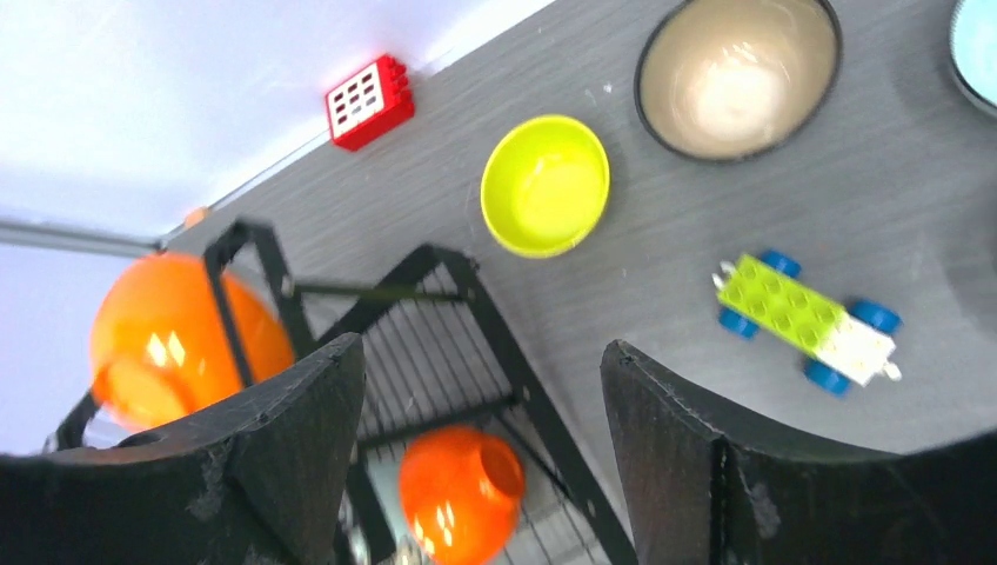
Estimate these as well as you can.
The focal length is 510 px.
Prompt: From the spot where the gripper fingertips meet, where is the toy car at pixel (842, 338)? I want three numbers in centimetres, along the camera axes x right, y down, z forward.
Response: [22.4, 1.3, 16.8]

